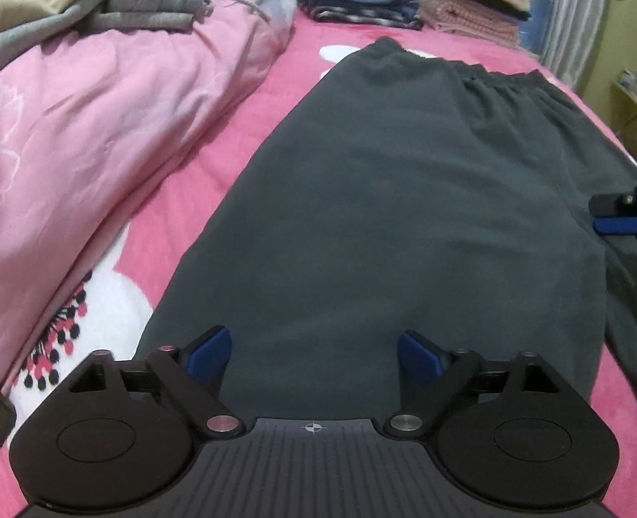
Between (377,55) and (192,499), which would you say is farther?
(377,55)

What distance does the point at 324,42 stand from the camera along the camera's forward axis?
39.2 cm

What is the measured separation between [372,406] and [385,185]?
0.138m

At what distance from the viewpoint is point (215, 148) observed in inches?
9.14

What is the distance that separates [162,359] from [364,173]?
0.171 m

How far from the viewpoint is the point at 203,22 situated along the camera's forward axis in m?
0.232

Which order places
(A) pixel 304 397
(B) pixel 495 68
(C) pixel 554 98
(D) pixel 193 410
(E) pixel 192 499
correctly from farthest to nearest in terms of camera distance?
1. (B) pixel 495 68
2. (C) pixel 554 98
3. (A) pixel 304 397
4. (D) pixel 193 410
5. (E) pixel 192 499

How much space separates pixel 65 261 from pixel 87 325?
0.043 meters

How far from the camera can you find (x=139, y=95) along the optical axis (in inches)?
6.85

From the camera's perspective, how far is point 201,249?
0.171 metres

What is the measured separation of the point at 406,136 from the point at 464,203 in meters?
0.076

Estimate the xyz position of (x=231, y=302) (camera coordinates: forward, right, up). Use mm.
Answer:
(158, -46, -23)

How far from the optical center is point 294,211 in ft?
0.619

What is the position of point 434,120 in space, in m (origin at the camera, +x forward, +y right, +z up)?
(0.246, 0.104, 0.124)

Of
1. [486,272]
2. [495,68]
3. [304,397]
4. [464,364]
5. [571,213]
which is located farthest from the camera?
[495,68]

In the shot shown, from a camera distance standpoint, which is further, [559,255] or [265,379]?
[559,255]

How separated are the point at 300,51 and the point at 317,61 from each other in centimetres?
4.8

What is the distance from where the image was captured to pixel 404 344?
136 mm

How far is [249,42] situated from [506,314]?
32.1cm

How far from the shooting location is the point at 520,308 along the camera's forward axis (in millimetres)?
157

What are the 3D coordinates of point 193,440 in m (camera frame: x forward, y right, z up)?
(0.058, -0.028, -0.041)

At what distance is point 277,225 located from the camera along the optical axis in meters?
0.183

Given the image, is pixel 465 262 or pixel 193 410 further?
pixel 465 262
